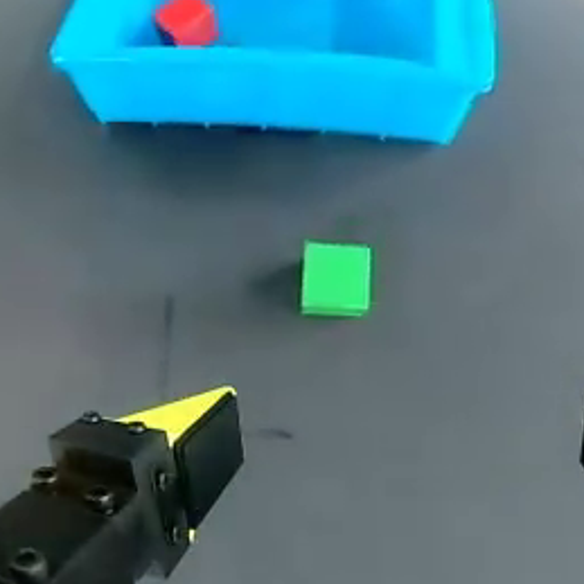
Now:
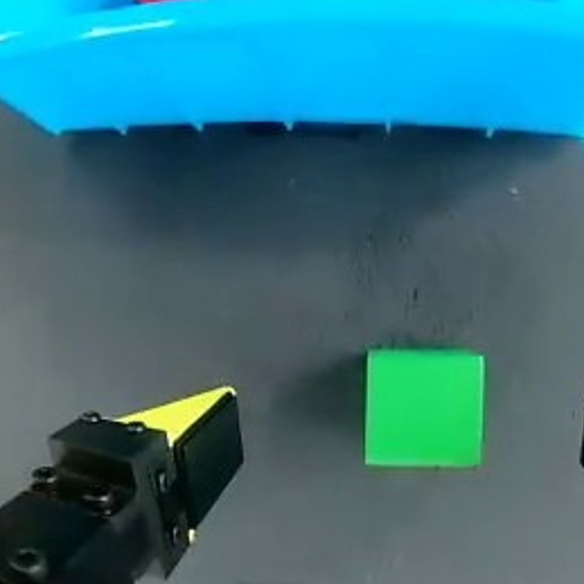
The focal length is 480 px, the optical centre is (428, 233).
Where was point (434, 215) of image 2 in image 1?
[346, 184]
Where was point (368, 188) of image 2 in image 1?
[309, 167]
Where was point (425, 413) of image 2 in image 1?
[334, 275]
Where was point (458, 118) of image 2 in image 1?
[364, 128]
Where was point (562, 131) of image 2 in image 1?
[426, 139]
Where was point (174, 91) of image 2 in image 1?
[202, 99]
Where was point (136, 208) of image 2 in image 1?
[162, 172]
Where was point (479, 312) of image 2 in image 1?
[370, 240]
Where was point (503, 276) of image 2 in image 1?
[386, 221]
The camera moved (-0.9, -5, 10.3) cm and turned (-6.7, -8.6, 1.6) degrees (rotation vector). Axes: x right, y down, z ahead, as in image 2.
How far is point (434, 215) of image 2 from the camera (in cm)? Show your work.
In image 1: (346, 184)
Lens distortion: small
Corrected for the turn = (346, 184) rotated by (6.7, 8.6, -1.6) degrees = (416, 129)
Parallax in y = 129 - 215 = -86 px
Pixels from centre = 129 - 233 = -104 px
Depth = (focal length × move down - pixels from centre × move ahead) / parallax = (480 × (-5) - (-104) × 10.3) / (-86) = (-2400 - (-1071.2)) / (-86) = -1328.8 / (-86) = 15.5 cm
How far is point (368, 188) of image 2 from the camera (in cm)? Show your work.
In image 1: (309, 167)
Lens distortion: small
Corrected for the turn = (309, 167) rotated by (6.7, 8.6, -1.6) degrees = (379, 113)
Parallax in y = 113 - 188 = -75 px
Pixels from centre = 113 - 233 = -120 px
Depth = (focal length × move down - pixels from centre × move ahead) / parallax = (480 × (-5) - (-120) × 10.3) / (-75) = (-2400 - (-1236)) / (-75) = -1164 / (-75) = 15.5 cm
